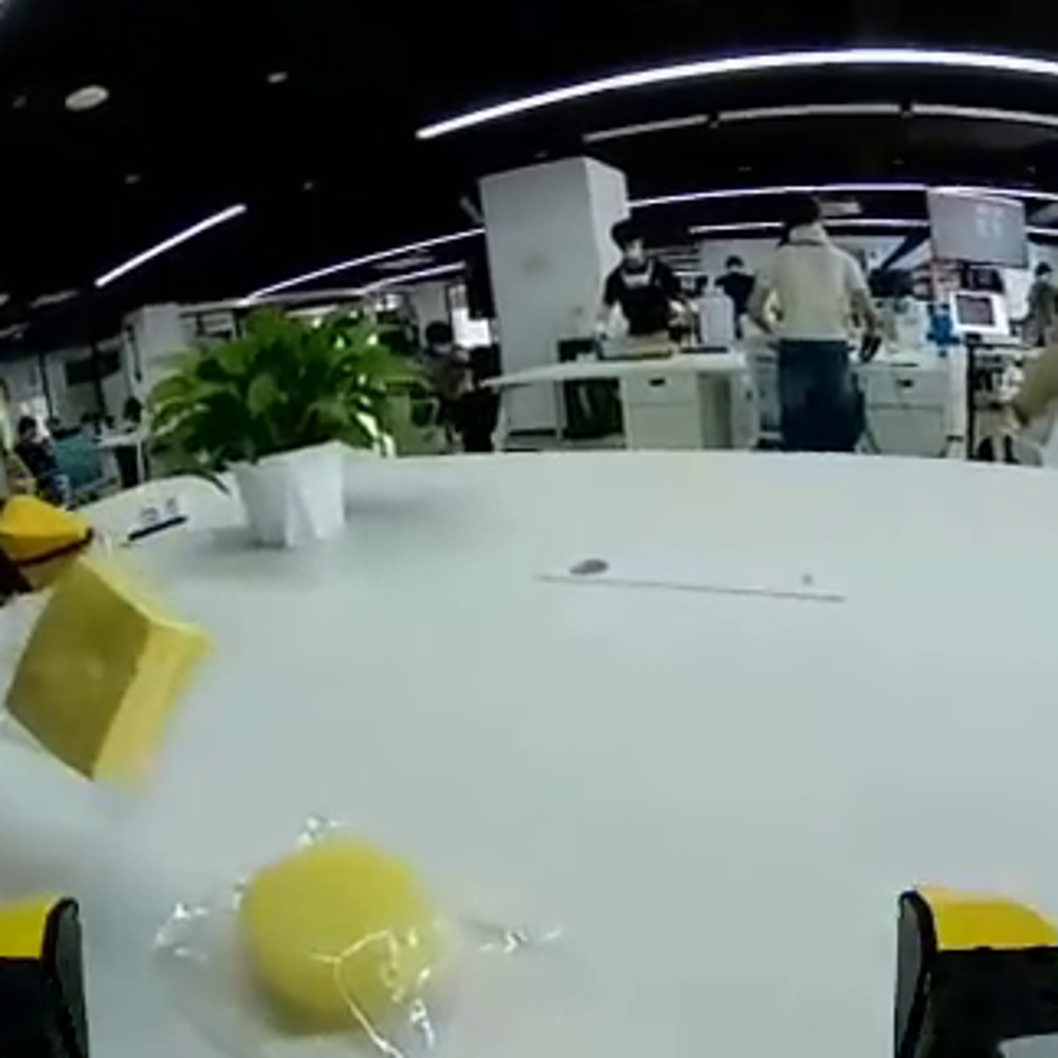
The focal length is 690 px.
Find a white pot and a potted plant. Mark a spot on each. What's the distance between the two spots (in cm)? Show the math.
White pot: at (293, 492), depth ~ 88.4 cm
Potted plant: at (263, 404), depth ~ 76.0 cm
Difference across the image ~ 8.8 cm
Depth difference = 88.4 - 76.0 = 12.4 cm
Distance = sqrt(difference across the image**2 + depth difference**2) = sqrt(8.8**2 + 12.4**2) = 15.2 cm
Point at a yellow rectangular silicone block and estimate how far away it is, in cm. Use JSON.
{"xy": [109, 663], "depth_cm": 25.0}
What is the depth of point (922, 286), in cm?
566.4
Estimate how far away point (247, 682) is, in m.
0.54
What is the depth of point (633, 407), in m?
3.23
